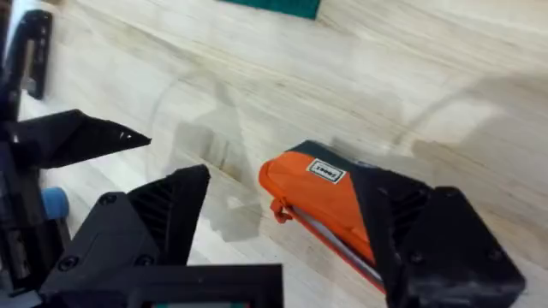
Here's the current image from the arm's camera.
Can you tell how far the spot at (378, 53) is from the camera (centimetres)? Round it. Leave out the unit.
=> 34
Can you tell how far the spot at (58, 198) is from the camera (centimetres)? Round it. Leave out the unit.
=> 65
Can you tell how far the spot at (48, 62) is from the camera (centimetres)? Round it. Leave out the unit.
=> 66
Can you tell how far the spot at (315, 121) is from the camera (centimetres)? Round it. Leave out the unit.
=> 38
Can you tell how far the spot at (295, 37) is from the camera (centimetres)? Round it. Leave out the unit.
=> 38
